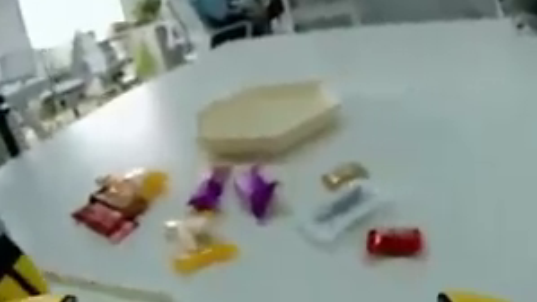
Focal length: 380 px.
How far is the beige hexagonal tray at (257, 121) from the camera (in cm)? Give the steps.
Real span ≈ 19.7 cm
Opposite edges: (197, 128), (337, 115)
Span in pixels = √((337 - 197)² + (128 - 115)²) = 141 px
Depth = focal length × real span / span in pixels = 380 × 19.7 / 141 = 53.1 cm
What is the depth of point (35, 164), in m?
0.63
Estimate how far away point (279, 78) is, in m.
0.77
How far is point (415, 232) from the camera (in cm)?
26.1
